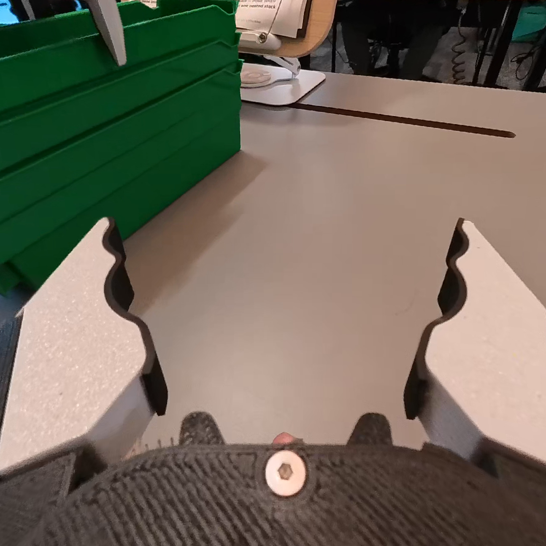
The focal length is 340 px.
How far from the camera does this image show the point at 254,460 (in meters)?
0.055

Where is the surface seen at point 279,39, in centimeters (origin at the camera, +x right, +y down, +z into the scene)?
(0.9, -30.3, 40.2)

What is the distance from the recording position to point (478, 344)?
0.244 feet

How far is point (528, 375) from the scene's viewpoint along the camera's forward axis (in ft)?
0.225

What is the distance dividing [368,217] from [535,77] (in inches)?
72.73

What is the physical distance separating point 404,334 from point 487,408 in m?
0.176

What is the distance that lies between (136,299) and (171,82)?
0.605 feet

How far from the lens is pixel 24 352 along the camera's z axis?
76 millimetres

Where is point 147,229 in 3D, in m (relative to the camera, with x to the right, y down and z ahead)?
(-0.118, -0.046, 0.322)

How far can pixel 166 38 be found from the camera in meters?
0.255

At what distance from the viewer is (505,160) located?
1.188 ft

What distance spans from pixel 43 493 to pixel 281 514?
0.118 ft

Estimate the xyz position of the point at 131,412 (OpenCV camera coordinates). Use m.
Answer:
(-0.027, 0.026, 0.071)

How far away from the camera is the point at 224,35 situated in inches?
11.94

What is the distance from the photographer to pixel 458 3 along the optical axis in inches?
48.09

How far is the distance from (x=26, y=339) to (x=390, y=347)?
200 millimetres

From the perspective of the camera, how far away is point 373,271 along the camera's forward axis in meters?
0.269
